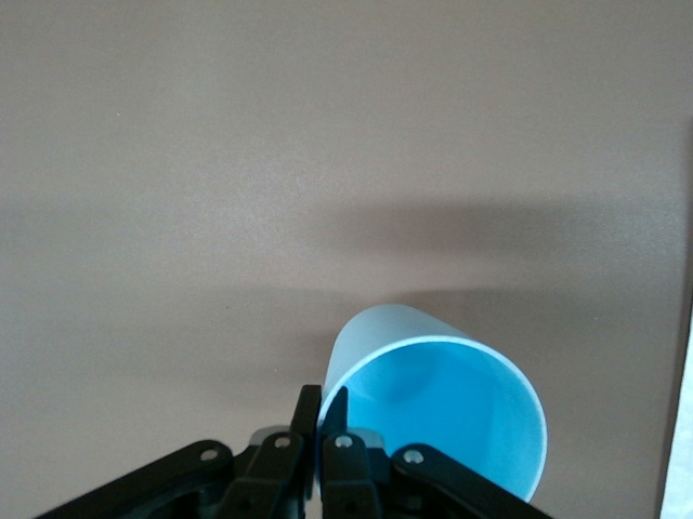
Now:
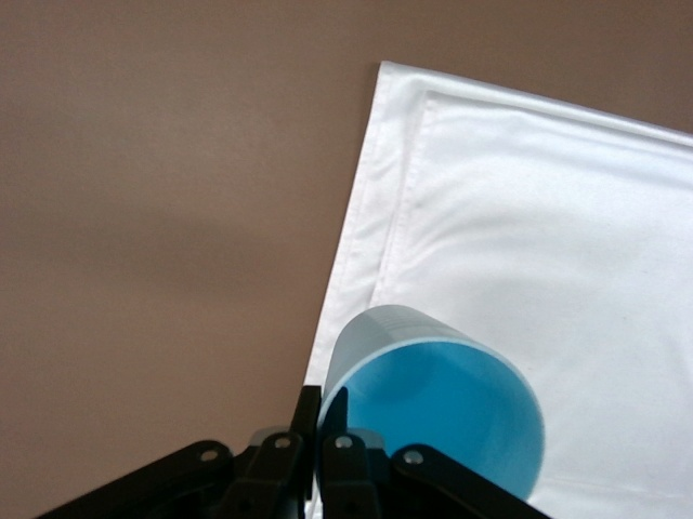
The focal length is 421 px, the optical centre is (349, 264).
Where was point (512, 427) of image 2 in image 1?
moved
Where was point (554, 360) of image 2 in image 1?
out of view
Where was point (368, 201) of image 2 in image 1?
out of view
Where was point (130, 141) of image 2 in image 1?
[340, 293]
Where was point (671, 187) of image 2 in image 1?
out of view
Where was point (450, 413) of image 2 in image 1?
moved
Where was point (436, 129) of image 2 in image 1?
out of view
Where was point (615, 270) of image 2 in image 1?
out of view
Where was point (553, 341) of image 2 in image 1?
out of view
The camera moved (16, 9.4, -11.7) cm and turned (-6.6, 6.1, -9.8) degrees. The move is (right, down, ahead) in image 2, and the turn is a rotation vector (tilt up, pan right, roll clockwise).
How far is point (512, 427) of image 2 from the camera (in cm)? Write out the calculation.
Match in image 1: it moved, so can't triangulate
Depth by eye ~ 15.2 cm
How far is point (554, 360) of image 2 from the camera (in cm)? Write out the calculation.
Match in image 1: out of view, so can't triangulate
Depth by eye ~ 41.2 cm
